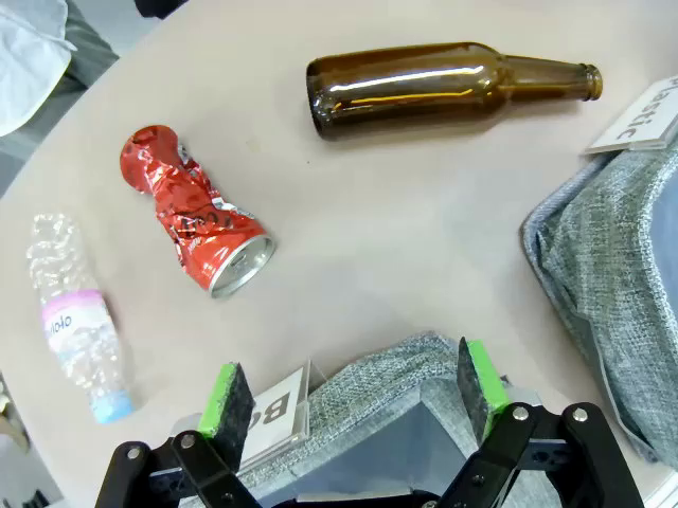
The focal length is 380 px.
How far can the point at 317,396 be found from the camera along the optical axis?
0.197 metres

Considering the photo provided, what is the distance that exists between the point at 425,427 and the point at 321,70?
225 millimetres

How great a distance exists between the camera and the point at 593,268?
158 mm

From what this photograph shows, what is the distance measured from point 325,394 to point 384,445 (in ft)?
0.215

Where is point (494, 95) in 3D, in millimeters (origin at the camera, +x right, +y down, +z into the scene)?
(91, -97, 200)

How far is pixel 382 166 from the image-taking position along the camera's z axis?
0.249m

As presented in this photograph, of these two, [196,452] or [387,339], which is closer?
[196,452]

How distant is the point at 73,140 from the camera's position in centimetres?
29.3

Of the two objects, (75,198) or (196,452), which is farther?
(75,198)

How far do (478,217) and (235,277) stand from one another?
0.162 m

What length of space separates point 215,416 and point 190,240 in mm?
134

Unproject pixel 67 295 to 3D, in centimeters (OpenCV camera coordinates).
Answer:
(-21.4, 2.8, 24.8)

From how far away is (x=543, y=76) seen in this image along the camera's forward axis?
20.0 cm

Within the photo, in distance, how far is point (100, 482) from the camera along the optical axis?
0.258m

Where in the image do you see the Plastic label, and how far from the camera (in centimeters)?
(644, 114), 19.6 centimeters

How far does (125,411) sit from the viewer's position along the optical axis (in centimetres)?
24.0

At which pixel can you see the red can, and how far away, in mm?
[195, 223], 215 mm

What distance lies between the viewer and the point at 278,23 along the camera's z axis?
272 mm

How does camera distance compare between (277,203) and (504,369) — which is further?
(277,203)
